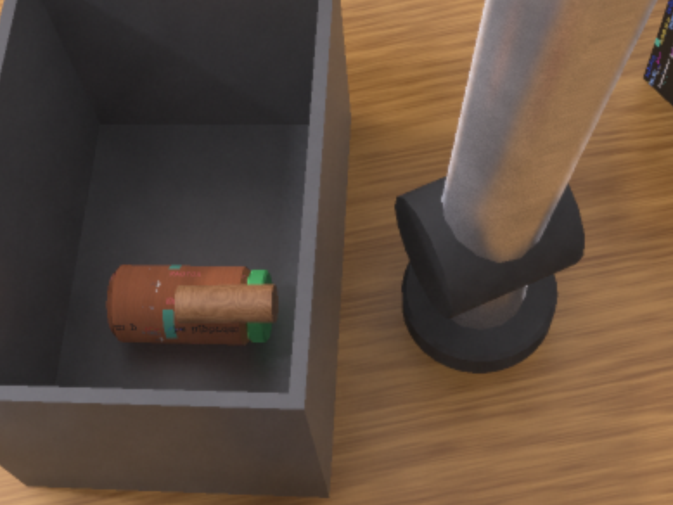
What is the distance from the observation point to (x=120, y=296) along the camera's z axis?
855 mm

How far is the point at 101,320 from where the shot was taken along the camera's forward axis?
36.21 inches

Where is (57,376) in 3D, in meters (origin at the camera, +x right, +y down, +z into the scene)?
(-0.248, 0.110, 0.897)

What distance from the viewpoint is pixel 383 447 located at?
2.785 feet

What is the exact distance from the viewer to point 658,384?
85.9cm

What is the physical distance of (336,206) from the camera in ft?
2.81

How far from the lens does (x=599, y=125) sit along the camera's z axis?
0.99 metres

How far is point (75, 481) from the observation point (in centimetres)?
82.9

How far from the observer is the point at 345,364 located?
2.910ft

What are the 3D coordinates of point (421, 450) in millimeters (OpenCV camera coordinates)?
(71, 166, 845)

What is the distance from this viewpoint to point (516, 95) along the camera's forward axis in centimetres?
53.2
